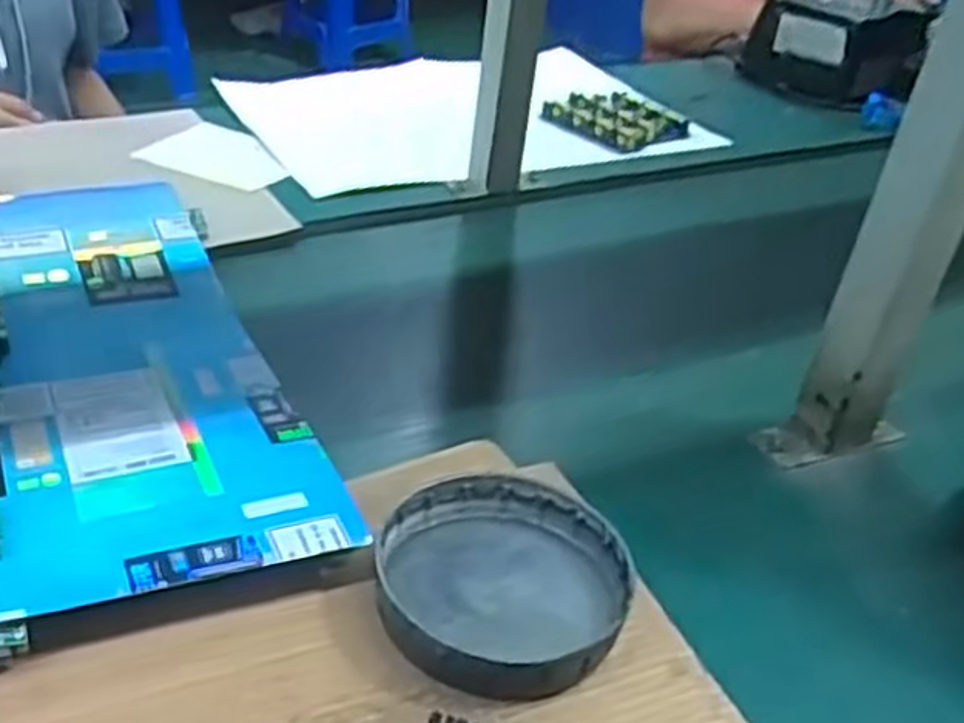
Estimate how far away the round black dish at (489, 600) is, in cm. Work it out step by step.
Endpoints: (374, 587), (633, 587)
True span ≈ 13.7 cm
Apparent span = 633 − 374 = 259 px
Focal length ≈ 1010 px
Distance from the camera = focal length × true span ÷ apparent span = 1010 × 13.7 ÷ 259 = 53.4 cm
